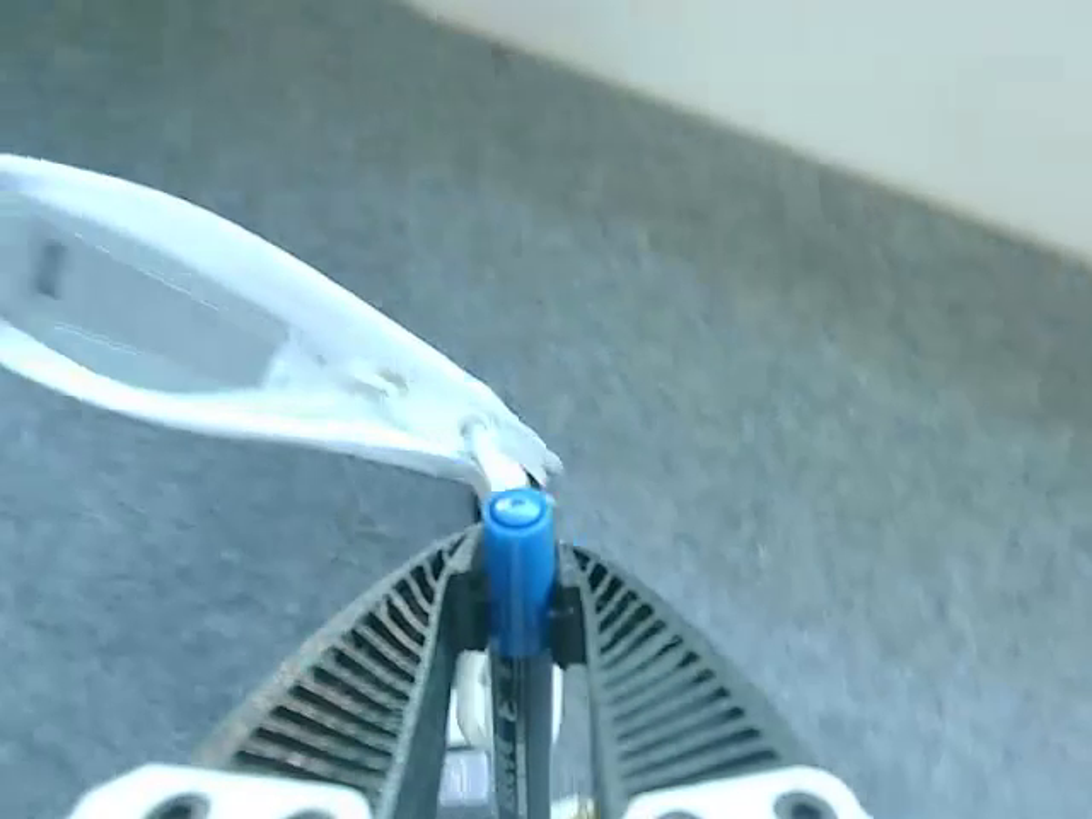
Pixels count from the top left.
The span of the blue pen at 516,565 from edge to edge is 0.011 m.
The z-distance from the camera to the blue pen at 516,565 is 0.117 m.
End to end, the blue pen at 516,565 spans about 0.027 m.
